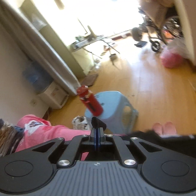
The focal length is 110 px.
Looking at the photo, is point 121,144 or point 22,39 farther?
point 22,39

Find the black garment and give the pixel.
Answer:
[98,123]

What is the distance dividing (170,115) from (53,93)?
1388 mm

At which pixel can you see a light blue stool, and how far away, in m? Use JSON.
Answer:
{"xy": [113, 105], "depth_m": 0.684}

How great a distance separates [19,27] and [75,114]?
128.8cm

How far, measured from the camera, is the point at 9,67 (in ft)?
3.551

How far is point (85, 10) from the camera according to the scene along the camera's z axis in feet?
6.645

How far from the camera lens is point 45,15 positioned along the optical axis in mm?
1158

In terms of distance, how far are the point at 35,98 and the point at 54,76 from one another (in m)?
0.434

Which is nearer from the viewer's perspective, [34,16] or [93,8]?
[34,16]

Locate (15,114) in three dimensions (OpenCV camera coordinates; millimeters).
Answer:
(-1065, 203, 1175)

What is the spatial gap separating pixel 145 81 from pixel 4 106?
1.662 m

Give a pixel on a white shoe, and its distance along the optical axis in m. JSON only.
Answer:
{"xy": [80, 122], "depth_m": 1.034}

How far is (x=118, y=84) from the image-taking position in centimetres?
126.5

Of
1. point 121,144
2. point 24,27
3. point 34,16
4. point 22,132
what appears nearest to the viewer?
point 121,144

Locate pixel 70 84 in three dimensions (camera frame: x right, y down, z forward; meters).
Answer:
(-0.370, -0.194, 1.523)

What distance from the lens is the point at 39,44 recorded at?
1.109 meters

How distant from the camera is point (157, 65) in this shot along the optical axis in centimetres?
114.6

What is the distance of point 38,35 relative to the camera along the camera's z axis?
1.037 metres

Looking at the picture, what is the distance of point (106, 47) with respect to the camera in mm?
2303
